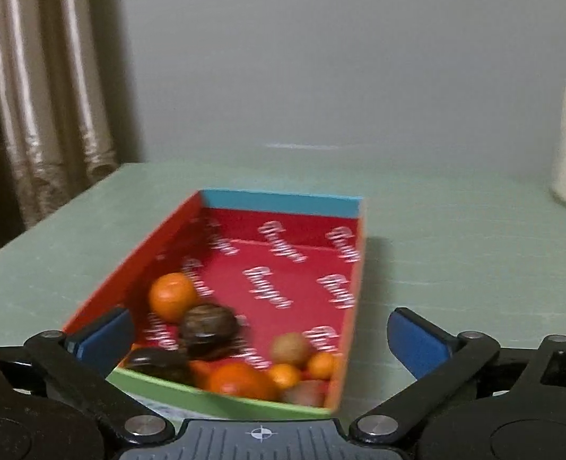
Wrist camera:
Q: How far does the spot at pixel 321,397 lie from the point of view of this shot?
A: 210 millimetres
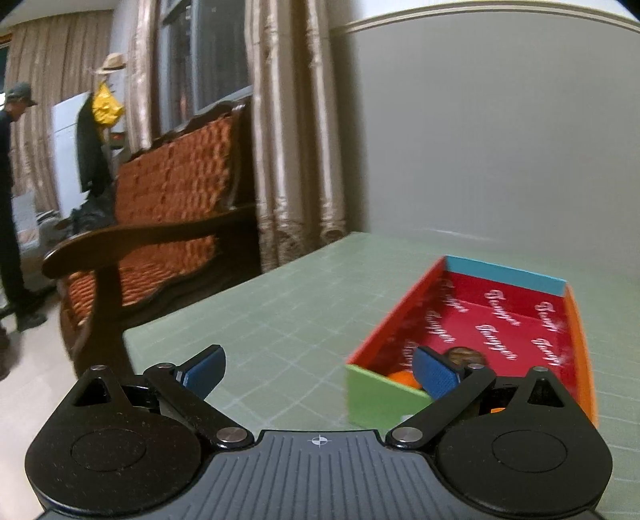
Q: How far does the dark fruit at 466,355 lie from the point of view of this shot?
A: 221 millimetres
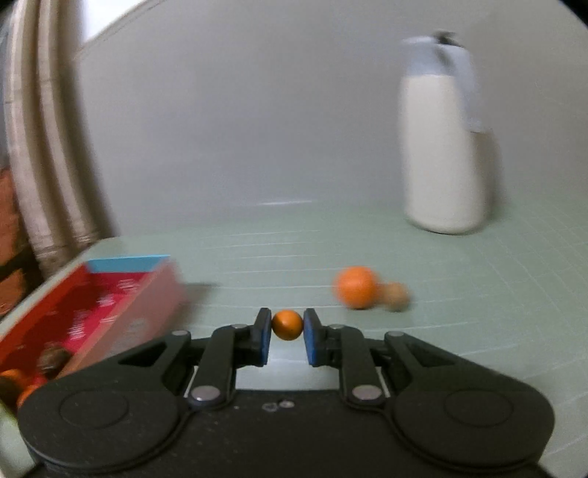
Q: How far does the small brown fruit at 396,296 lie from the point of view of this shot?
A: 222 millimetres
